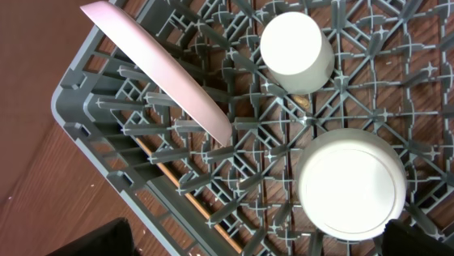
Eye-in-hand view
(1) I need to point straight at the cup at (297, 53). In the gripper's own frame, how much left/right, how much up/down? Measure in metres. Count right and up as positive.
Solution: [0.036, 0.041]
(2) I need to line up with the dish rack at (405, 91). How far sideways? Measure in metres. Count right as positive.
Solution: 0.172
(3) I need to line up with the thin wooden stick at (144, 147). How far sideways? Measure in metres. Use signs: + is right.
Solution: -0.176
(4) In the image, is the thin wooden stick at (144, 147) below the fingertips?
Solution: no
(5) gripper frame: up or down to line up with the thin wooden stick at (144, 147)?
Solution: down
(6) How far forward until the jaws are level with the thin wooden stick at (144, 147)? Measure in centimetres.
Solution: 29.1
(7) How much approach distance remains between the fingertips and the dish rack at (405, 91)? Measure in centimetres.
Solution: 22.8
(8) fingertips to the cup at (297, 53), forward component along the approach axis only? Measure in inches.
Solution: 6.9
